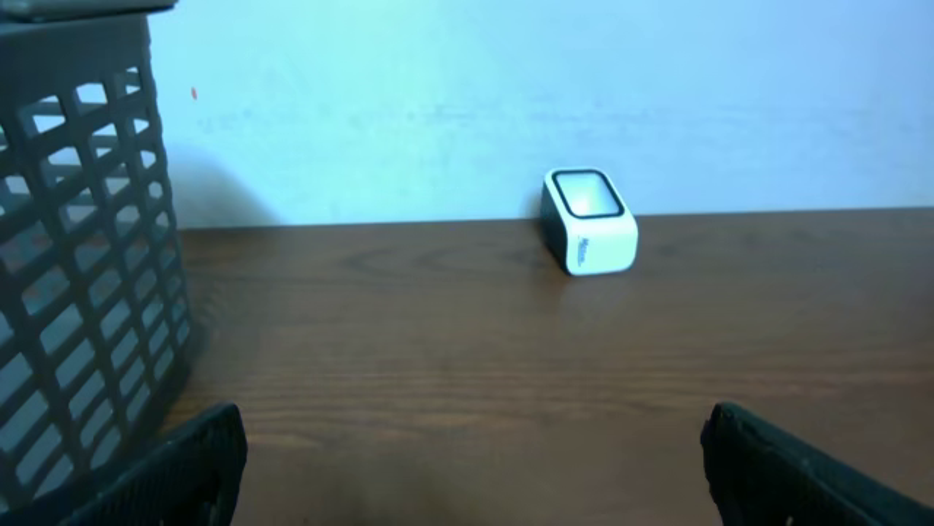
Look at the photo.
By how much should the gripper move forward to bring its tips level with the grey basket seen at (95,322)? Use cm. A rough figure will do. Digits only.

14

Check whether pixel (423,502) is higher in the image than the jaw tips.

no

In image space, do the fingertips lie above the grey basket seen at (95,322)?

no

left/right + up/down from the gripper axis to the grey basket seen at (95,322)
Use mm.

204 left and 69 down

